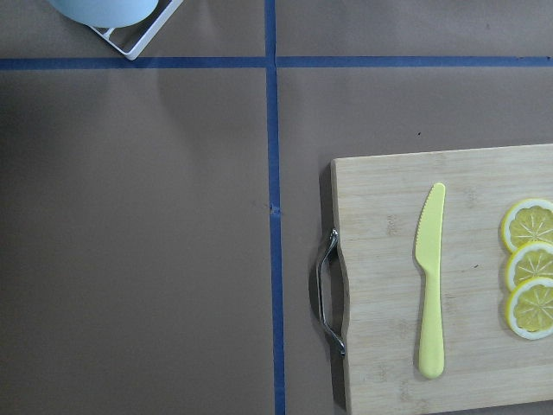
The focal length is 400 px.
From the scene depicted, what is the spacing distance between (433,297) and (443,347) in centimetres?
4.8

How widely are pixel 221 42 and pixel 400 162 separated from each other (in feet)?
0.636

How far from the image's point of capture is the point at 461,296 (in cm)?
36.7

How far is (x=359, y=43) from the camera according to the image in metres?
0.371

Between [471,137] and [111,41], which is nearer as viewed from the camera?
[111,41]

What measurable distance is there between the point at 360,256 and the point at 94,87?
28.0 cm

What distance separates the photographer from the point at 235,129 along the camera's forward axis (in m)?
0.364

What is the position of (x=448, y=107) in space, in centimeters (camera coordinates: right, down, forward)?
(16.0, -9.6, 37.7)

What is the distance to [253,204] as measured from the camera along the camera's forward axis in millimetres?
366

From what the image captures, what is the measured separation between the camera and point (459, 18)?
1.235 ft

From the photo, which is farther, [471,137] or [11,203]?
[471,137]

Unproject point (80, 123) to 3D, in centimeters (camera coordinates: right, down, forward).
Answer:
(-17.3, -7.6, 35.4)

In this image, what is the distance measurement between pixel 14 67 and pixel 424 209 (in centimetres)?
38.3

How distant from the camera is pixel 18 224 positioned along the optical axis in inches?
13.83

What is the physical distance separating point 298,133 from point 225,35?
0.110 m

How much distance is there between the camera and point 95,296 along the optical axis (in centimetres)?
35.7

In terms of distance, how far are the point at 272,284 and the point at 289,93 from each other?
0.175m

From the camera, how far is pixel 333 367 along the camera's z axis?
373 mm

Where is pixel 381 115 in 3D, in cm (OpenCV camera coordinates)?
(9.7, -8.8, 37.3)

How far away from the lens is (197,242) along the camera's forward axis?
0.363m
